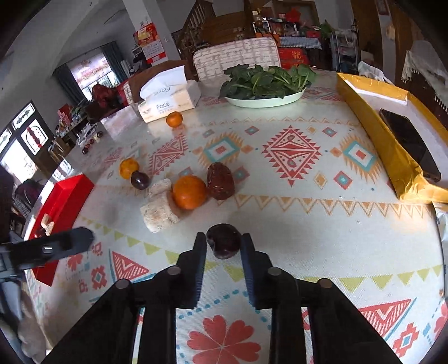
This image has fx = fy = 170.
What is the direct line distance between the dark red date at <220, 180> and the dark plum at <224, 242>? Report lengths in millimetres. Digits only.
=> 60
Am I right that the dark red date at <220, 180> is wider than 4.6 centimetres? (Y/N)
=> N.
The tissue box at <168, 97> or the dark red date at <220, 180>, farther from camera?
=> tissue box
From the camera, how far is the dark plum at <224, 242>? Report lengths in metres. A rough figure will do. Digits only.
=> 0.12
